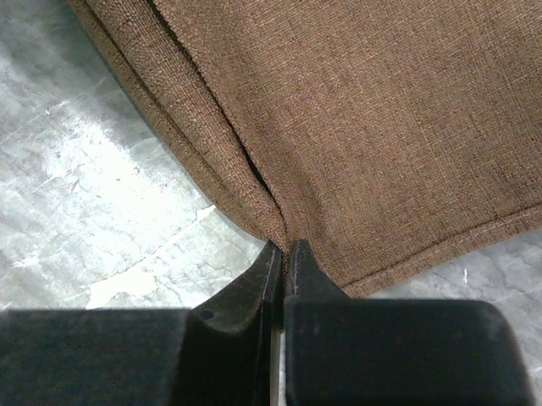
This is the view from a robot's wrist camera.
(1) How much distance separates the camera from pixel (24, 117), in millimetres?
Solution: 158
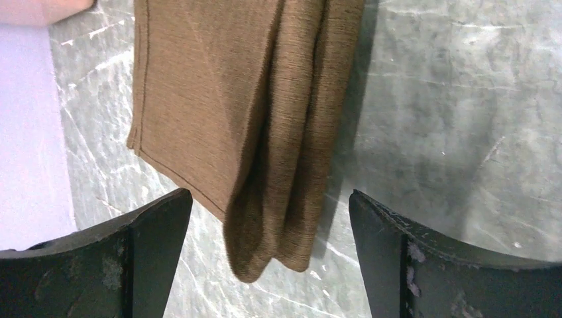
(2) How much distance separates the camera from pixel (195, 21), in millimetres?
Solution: 222
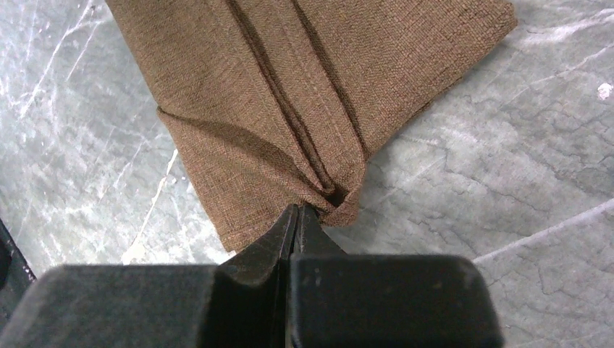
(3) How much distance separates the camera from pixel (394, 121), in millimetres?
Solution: 128
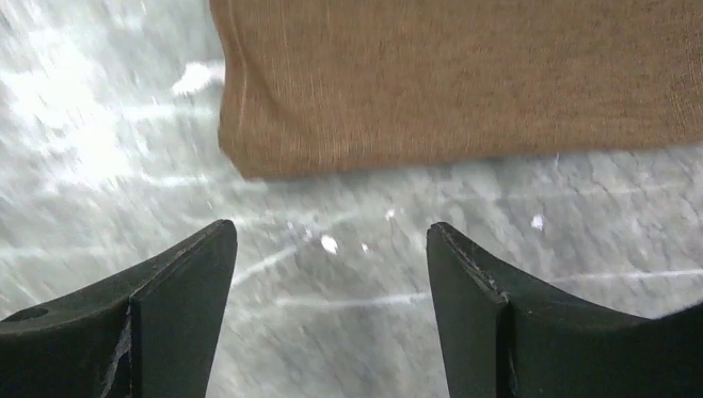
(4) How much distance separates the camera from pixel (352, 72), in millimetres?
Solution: 182
